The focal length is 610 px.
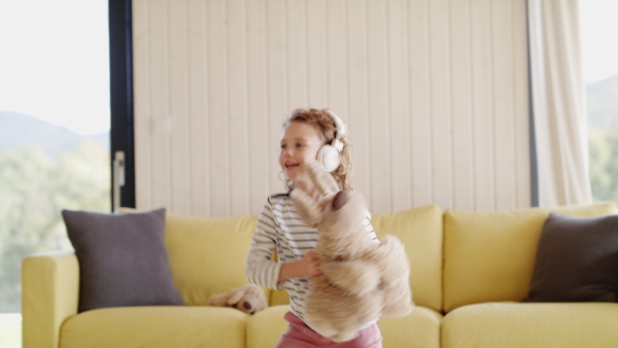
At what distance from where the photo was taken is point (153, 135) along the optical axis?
11.8ft

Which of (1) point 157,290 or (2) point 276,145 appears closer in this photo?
(1) point 157,290

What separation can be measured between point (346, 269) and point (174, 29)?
274 centimetres

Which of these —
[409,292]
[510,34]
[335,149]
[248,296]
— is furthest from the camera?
[510,34]

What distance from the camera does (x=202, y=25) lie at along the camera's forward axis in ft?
11.8

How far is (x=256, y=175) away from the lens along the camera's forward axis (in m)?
3.53

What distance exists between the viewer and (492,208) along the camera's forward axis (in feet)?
11.2

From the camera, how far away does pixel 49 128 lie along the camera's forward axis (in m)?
3.74

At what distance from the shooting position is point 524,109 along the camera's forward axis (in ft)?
11.3

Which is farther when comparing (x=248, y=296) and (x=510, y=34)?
(x=510, y=34)

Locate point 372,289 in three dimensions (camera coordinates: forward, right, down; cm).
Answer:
(126, 13, 24)

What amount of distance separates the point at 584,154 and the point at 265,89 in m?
1.77

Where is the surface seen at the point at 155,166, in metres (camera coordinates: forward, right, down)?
(3.60, -0.90, -0.05)

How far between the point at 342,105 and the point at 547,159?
1152mm

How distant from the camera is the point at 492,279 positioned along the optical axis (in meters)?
2.79

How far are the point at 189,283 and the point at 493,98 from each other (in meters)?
1.94

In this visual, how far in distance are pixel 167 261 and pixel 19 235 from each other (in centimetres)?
130

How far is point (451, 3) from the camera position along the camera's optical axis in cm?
349

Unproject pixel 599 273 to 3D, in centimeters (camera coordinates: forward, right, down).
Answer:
(244, 116, 39)

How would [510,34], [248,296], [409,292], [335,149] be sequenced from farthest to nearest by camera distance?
1. [510,34]
2. [248,296]
3. [335,149]
4. [409,292]

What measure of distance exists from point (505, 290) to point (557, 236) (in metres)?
0.35

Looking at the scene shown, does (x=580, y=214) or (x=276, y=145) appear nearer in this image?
(x=580, y=214)

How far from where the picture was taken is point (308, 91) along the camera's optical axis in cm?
353
